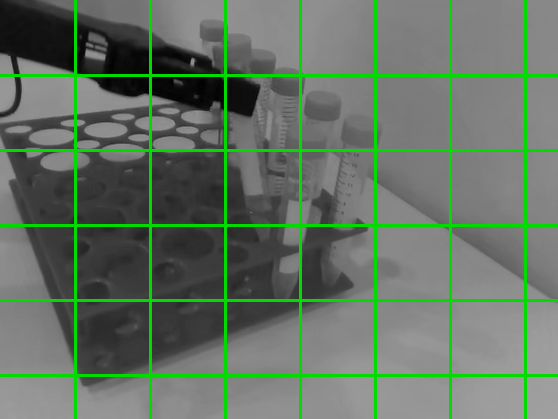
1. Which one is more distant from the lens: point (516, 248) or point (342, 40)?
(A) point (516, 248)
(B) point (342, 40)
B
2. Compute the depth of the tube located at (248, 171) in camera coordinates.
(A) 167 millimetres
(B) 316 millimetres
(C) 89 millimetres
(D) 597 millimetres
B
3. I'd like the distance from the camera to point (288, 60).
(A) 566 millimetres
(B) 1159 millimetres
A
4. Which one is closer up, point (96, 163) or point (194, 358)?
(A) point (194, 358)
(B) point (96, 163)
A
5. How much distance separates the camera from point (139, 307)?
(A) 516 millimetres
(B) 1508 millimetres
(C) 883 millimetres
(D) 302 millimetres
D
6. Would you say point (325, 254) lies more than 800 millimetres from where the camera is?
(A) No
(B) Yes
A
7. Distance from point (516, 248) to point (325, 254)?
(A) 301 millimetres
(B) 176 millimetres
B
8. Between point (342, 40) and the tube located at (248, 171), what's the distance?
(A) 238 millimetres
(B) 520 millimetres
A
